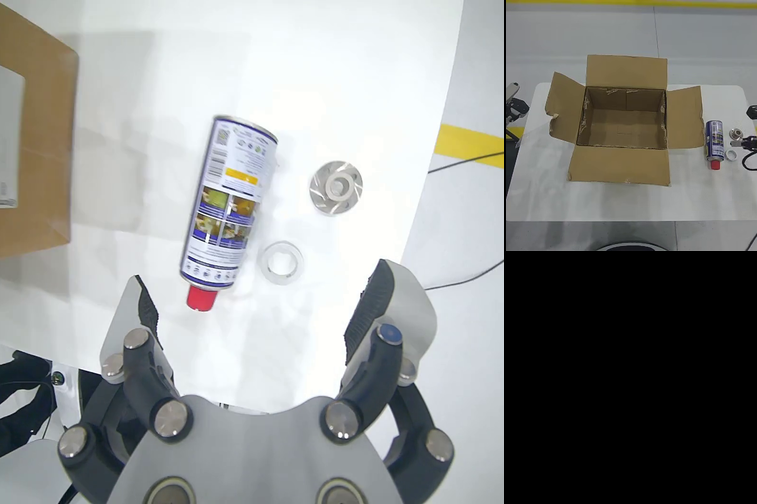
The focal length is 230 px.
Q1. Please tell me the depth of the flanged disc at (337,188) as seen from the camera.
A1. approximately 261 millimetres

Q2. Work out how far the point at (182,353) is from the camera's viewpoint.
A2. approximately 345 millimetres

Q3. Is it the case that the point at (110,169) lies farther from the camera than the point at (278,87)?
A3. yes

